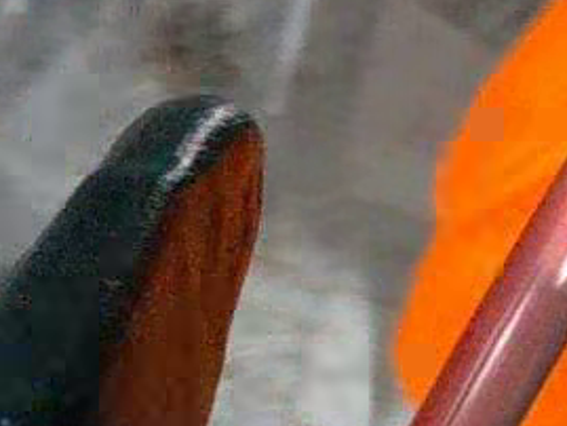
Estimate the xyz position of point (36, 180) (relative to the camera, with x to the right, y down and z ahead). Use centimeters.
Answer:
(-27.2, -4.0, 103.2)

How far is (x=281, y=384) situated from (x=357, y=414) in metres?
0.081

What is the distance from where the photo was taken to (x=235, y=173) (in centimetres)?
9.3

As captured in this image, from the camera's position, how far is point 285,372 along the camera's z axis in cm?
90.3

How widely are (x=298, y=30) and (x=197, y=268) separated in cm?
101.6

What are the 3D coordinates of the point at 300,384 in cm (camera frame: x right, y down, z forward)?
(2.1, 17.0, 89.4)

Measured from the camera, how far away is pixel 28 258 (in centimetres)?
7.5

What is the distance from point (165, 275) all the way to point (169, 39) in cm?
113.3

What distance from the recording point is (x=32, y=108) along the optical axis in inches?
43.14

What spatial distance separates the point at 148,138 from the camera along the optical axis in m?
0.088

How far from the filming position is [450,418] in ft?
0.321

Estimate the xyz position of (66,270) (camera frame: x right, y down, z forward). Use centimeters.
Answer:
(-1.6, 0.4, 7.1)

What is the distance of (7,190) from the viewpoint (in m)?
1.023

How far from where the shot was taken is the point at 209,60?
1.146 metres

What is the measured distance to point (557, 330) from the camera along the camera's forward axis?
0.318 ft
